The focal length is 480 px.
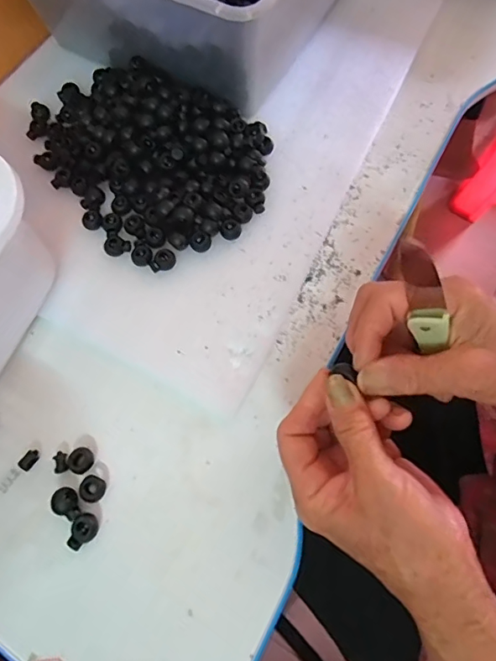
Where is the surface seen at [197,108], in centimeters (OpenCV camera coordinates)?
(-4.5, -20.0, 40.6)

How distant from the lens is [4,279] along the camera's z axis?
333mm

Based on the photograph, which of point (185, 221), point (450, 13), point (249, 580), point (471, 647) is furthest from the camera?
point (450, 13)

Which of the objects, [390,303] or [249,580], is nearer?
[390,303]

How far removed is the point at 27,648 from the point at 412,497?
263 millimetres

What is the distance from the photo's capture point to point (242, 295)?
1.269ft

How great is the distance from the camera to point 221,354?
0.378 meters

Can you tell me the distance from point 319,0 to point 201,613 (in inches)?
22.15

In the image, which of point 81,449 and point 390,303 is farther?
point 81,449

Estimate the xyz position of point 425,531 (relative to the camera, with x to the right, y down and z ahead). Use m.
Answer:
(0.089, 0.099, 0.264)

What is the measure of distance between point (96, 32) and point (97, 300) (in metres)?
0.270

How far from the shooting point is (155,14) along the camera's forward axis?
0.342 metres

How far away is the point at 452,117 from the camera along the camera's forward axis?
45.0 centimetres

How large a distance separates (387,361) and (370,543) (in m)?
0.095

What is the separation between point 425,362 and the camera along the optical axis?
11.01 inches

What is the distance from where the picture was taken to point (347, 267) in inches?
15.93

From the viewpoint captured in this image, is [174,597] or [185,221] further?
[185,221]

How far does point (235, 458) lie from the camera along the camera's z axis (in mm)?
364

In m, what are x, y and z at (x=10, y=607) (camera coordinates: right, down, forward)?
(-0.156, 0.179, 0.339)

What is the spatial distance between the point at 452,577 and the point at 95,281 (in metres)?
0.309

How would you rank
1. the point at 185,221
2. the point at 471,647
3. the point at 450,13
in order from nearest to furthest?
1. the point at 471,647
2. the point at 185,221
3. the point at 450,13

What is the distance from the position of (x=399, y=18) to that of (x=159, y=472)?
0.510 meters

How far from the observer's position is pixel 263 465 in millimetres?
363
